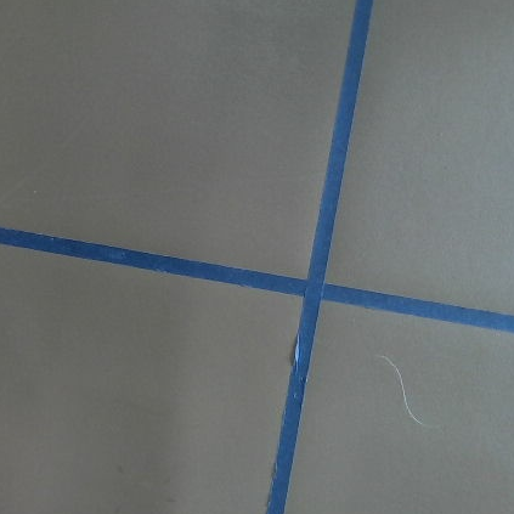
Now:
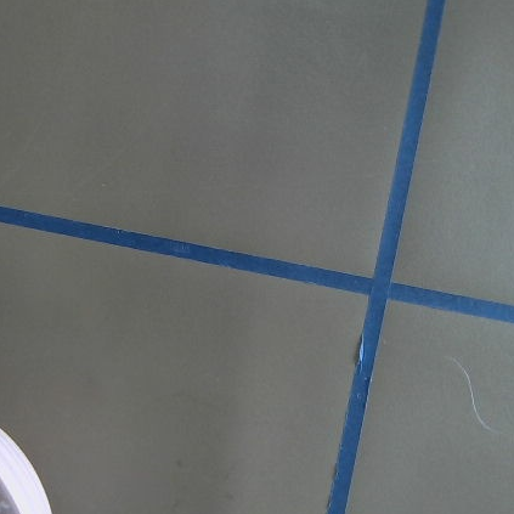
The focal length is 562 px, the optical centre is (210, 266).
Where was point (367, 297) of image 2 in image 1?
[301, 298]
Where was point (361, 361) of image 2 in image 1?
[297, 361]
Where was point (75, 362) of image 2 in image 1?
[12, 372]
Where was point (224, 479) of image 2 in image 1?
[165, 483]
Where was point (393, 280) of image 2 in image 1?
[326, 281]
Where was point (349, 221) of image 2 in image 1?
[283, 224]
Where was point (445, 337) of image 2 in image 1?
[377, 335]
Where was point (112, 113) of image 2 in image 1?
[42, 118]
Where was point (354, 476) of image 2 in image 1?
[292, 474]
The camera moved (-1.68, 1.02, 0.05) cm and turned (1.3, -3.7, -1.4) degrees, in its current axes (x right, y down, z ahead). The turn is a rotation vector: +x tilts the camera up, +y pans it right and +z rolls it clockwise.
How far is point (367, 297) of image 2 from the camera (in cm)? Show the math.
Match in image 1: (301, 298)
Lens distortion: small
Corrected for the turn = (301, 298) rotated by (-1.3, 3.7, 1.4) degrees = (338, 314)
Shift in x = 338 - 367 = -29 px
Pixels from centre = 338 - 210 = 128 px
Depth = (focal length * move right - pixels from centre * move ahead) / shift = (562 * (-1.68) - 128 * 0.05) / (-29) = (-944.16 - 6.4) / (-29) = -950.56 / (-29) = 32.8 cm
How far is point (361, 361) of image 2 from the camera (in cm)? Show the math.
Match in image 1: (297, 361)
Lens distortion: small
Corrected for the turn = (297, 361) rotated by (-1.3, 3.7, 1.4) degrees = (332, 378)
Shift in x = 332 - 361 = -29 px
Pixels from centre = 332 - 210 = 122 px
Depth = (focal length * move right - pixels from centre * move ahead) / shift = (562 * (-1.68) - 122 * 0.05) / (-29) = (-944.16 - 6.1) / (-29) = -950.26 / (-29) = 32.8 cm
